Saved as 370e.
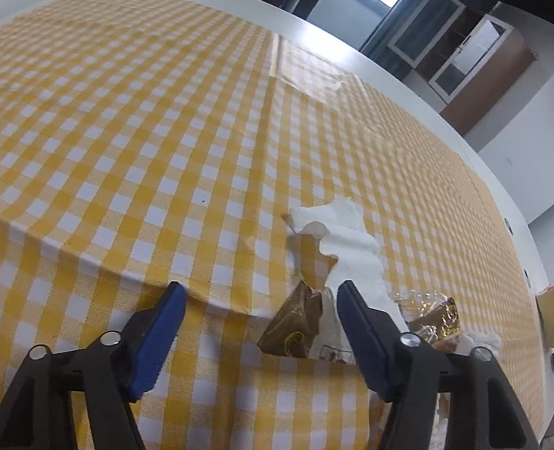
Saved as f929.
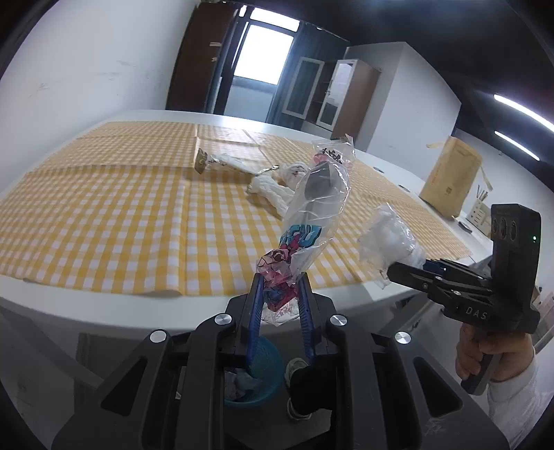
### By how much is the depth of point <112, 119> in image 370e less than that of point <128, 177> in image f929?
124 mm.

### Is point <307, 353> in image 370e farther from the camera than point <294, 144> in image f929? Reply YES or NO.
NO.

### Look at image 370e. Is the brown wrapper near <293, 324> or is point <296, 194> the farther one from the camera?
Point <296, 194>.

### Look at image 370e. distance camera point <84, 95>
149 mm.

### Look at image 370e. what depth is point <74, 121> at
135 mm.

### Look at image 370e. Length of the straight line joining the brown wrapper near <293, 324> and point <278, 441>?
63 mm.

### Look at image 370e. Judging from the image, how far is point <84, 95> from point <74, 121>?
34 mm.

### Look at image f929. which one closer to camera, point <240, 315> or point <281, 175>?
Point <240, 315>.

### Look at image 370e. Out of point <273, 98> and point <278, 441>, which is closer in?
Point <278, 441>.

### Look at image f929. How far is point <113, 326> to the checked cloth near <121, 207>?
165 mm.

